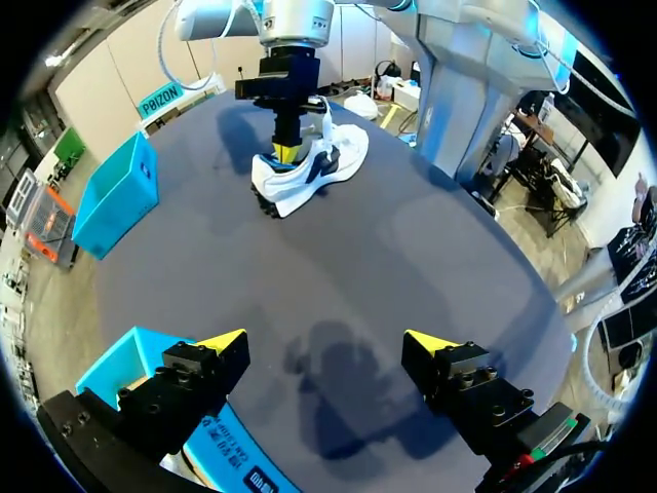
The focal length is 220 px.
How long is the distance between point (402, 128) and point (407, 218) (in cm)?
187.1

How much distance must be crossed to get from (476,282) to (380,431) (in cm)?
30.4

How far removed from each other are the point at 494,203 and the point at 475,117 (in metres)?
1.181

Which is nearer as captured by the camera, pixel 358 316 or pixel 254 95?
pixel 254 95

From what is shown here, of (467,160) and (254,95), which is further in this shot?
(467,160)

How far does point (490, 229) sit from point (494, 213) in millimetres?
721

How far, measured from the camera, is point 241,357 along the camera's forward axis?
9.0cm

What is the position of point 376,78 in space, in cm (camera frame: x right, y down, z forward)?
(57.8, -202.1, 189.5)

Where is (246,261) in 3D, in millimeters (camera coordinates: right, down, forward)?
(-144, 18, 372)

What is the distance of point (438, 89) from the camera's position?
516 mm

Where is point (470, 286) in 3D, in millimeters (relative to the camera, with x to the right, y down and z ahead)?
(260, 62, 328)

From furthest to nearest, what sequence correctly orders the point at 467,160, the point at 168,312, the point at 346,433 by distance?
the point at 467,160 → the point at 168,312 → the point at 346,433

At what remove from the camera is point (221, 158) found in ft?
1.699

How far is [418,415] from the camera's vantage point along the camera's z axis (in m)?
0.241

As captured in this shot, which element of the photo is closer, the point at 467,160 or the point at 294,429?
the point at 294,429

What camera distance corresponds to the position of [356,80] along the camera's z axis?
2170 millimetres

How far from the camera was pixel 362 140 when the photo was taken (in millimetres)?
415

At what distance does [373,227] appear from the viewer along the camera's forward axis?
1.277 ft

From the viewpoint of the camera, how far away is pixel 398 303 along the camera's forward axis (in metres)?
0.326

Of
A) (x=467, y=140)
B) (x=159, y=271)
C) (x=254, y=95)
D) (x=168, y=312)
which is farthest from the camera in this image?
(x=467, y=140)

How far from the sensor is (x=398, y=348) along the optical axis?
294 millimetres

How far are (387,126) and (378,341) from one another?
205.8cm

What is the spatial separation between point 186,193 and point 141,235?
0.174 meters
